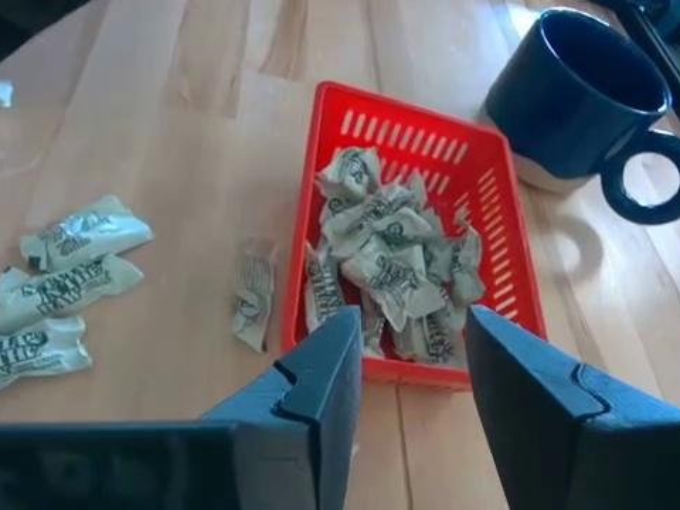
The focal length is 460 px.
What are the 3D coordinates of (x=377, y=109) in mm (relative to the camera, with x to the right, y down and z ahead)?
(21, -79, 250)

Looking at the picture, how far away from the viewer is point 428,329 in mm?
229

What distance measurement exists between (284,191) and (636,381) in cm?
23.9

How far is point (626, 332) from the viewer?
0.282 m

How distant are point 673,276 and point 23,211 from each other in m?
0.406

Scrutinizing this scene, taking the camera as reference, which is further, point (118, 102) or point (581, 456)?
point (118, 102)

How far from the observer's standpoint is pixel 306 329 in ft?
0.722

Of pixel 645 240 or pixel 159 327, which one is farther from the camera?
pixel 645 240

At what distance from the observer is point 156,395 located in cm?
19.6

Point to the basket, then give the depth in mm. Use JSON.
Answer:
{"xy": [417, 269], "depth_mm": 226}

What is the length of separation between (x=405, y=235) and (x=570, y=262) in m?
0.138

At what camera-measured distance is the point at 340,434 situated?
0.077 metres

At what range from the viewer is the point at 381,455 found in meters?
0.205

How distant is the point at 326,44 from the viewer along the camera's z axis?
1.154 feet

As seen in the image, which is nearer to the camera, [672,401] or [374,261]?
[374,261]

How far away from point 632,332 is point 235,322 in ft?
0.811

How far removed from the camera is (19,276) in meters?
0.199

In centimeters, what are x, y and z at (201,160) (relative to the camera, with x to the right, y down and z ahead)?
(-7.6, -5.2, 26.4)
